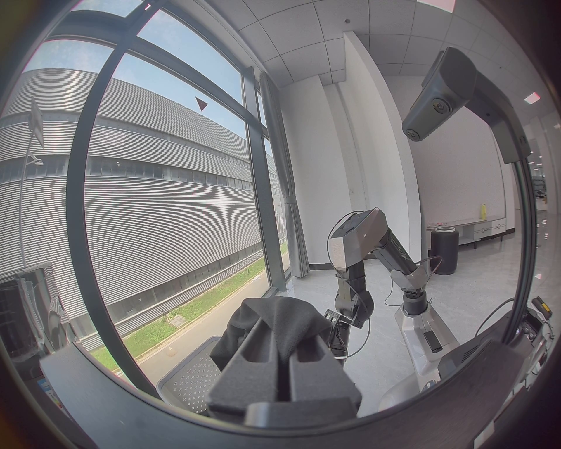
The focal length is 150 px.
20cm — is the surface at x=410, y=302 closer than that to the camera?
[A] No [B] Yes
A
Compute the depth of the surface at x=410, y=292 in camera coordinates.
[A] 18.2cm [B] 35.6cm
B
Give me the direct distance from the surface at x=410, y=292 to the surface at x=410, y=302.
[A] 0.6cm [B] 3.0cm [C] 1.0cm [D] 1.8cm
B
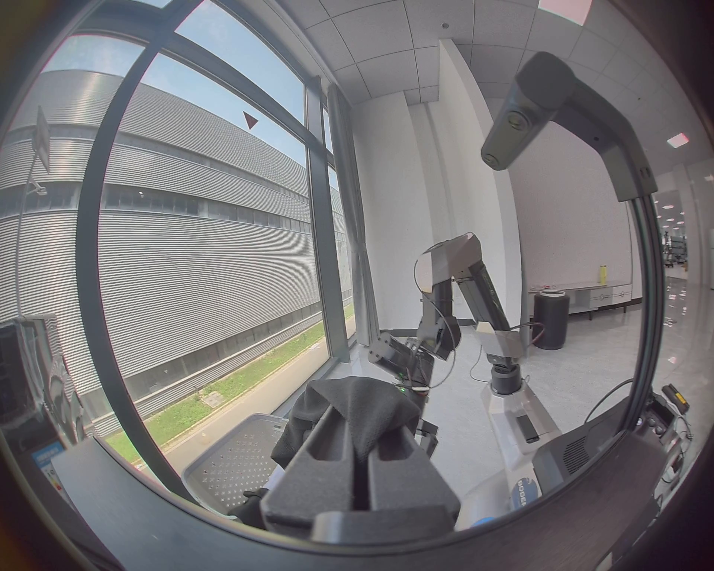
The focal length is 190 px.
30cm — is the surface at x=489, y=157 closer than that to the camera?
[A] No [B] Yes
B
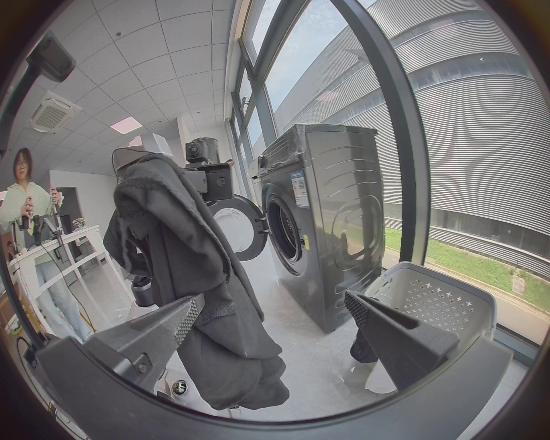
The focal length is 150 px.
700cm — is the surface at x=235, y=127 closer than that to the camera?
[A] Yes [B] No
A
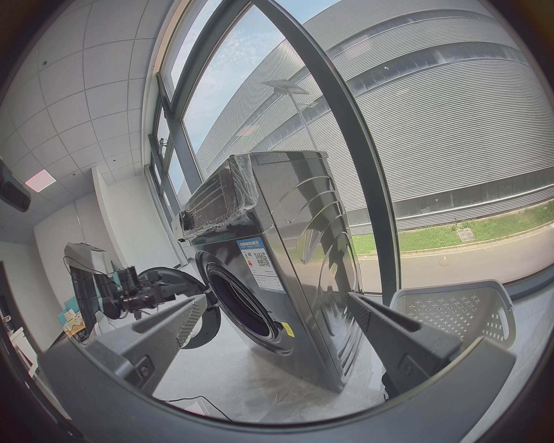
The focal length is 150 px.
52cm — is the surface at x=220, y=245 closer than that to the camera?
[A] No [B] Yes
B
